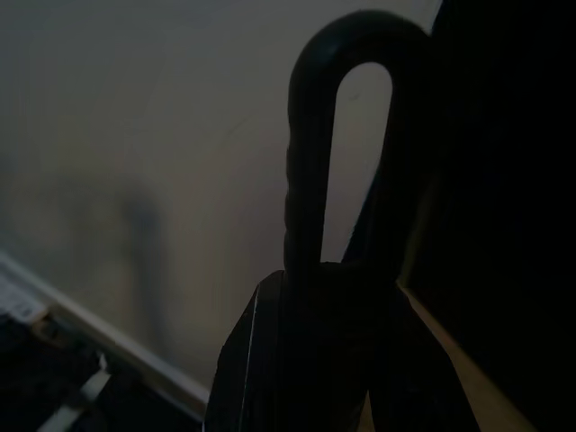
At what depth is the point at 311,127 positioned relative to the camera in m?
0.062

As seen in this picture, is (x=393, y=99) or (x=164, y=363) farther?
(x=164, y=363)

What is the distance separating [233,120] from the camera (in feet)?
0.905

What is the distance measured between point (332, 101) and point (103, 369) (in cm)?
63.1

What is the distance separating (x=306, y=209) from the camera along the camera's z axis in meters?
0.065

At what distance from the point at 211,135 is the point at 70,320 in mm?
446

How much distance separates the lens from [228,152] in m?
0.293

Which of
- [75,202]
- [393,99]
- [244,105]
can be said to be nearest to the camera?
[393,99]

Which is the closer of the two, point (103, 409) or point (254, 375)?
point (254, 375)

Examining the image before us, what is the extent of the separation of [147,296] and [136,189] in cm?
15.8

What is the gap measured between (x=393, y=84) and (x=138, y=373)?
1.963 feet

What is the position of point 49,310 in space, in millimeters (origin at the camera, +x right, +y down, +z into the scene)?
(-377, 155, 571)

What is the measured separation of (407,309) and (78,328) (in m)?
0.614

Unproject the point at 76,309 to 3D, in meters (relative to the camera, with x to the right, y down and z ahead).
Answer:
(-0.325, 0.149, 0.553)

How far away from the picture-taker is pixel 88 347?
56.1cm

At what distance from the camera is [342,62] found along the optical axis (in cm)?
5.9

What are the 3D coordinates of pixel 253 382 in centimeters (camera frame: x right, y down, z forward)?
(-0.6, 3.0, 6.4)

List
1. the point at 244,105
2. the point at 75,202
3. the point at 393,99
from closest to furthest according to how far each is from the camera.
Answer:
1. the point at 393,99
2. the point at 244,105
3. the point at 75,202

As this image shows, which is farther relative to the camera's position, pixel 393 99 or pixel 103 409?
pixel 103 409

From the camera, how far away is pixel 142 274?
434 millimetres

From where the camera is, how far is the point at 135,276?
44.4cm

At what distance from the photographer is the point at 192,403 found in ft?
1.725

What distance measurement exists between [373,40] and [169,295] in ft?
1.398
